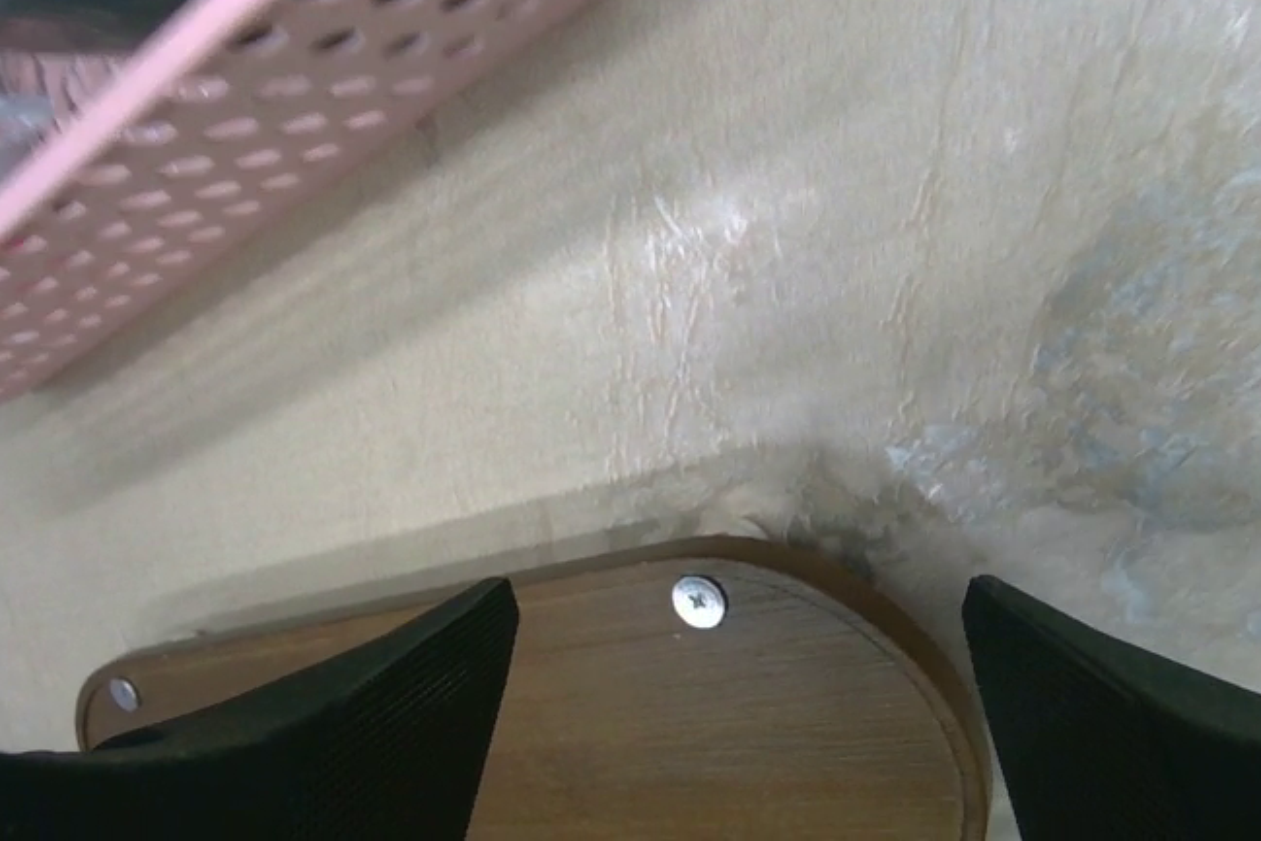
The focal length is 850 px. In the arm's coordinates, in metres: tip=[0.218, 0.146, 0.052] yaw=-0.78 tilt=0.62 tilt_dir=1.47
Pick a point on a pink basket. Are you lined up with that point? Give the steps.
Pink basket: pixel (375, 4)
Where the gripper would land if it went straight down: (791, 535)
Offset right in the image: about -0.050 m
Offset up in the image: about 0.095 m
Image right, in the arm's axes = (cos(yaw), sin(yaw)) = (cos(-0.78), sin(-0.78)) = (0.711, -0.703)
Image up, in the arm's axes = (-sin(yaw), cos(yaw)) = (0.703, 0.711)
Move = offset right * image right + offset up * image up = -0.050 * (0.711, -0.703) + 0.095 * (0.703, 0.711) = (0.031, 0.103) m
New position = tip + move = (0.218, 0.146) + (0.031, 0.103) = (0.249, 0.249) m
Distance to move = sqrt(0.031^2 + 0.103^2) = 0.108 m
Lined up (within 0.02 m)? 0.108 >= 0.02, so no
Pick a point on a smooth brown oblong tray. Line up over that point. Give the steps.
Smooth brown oblong tray: pixel (782, 725)
Where the gripper would land if it went straight down: (791, 535)
Offset right in the image: about 0.001 m
Offset up in the image: about -0.040 m
Image right, in the arm's axes = (cos(yaw), sin(yaw)) = (cos(-0.78), sin(-0.78)) = (0.711, -0.703)
Image up, in the arm's axes = (-sin(yaw), cos(yaw)) = (0.703, 0.711)
Move = offset right * image right + offset up * image up = 0.001 * (0.711, -0.703) + (-0.040) * (0.703, 0.711) = (-0.027, -0.029) m
New position = tip + move = (0.218, 0.146) + (-0.027, -0.029) = (0.191, 0.117) m
Distance to move = sqrt((-0.027)^2 + (-0.029)^2) = 0.040 m
Lined up already (within 0.02 m)? 0.040 >= 0.02, so no
